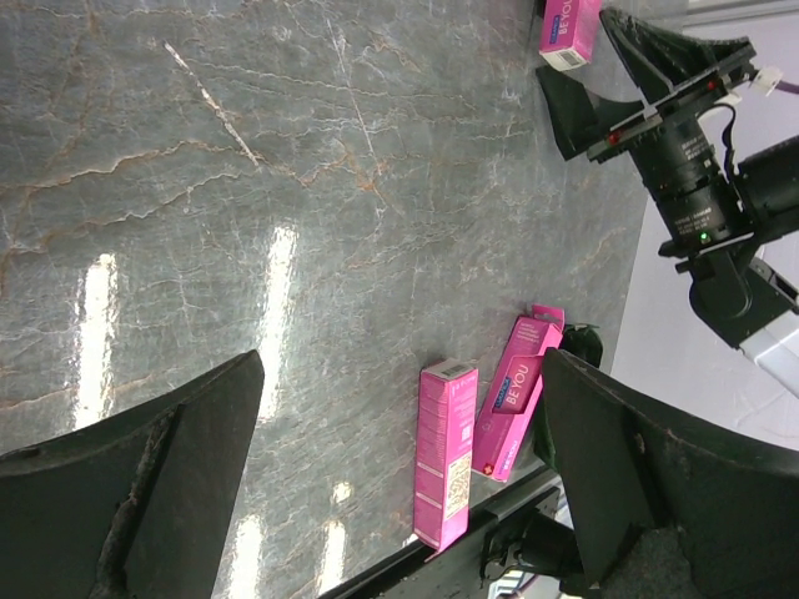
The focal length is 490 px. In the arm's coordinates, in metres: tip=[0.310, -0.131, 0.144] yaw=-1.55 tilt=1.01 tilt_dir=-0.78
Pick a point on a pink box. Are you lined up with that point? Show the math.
Pink box: pixel (447, 383)
Where the gripper would land if it went straight down: (192, 296)
Offset right in the image ~ 0.177 m
Offset up in the image ~ -0.098 m
Image right, in the arm's axes = (cos(yaw), sin(yaw)) = (cos(-1.55), sin(-1.55)) = (0.021, -1.000)
Image up, in the arm's axes = (-sin(yaw), cos(yaw)) = (1.000, 0.021)
Move = offset right * image right + offset up * image up = 0.177 * (0.021, -1.000) + (-0.098) * (1.000, 0.021) = (-0.094, -0.179) m
Goal = tip + move = (0.310, -0.131) + (-0.094, -0.179) = (0.216, -0.310) m
Length of the move = sqrt((-0.094)**2 + (-0.179)**2) = 0.202 m
Lined up (within 0.02 m)? 0.202 >= 0.02, so no
